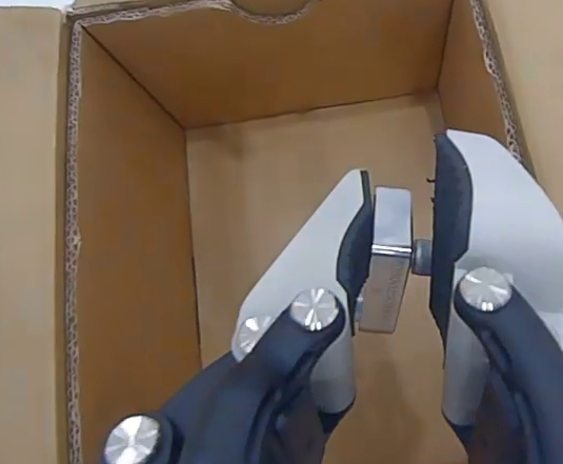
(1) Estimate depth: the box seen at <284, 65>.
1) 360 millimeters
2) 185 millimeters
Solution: 1
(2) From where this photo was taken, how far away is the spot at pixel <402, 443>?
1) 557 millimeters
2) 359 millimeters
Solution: 2
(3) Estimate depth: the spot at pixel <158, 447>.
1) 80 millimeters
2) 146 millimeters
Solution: 1
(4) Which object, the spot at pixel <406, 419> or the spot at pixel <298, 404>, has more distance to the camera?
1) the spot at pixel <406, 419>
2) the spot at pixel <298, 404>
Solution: 1
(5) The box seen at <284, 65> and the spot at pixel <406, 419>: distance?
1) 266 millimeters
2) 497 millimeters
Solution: 1
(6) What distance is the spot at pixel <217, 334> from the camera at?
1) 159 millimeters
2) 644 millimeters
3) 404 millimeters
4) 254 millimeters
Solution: 3
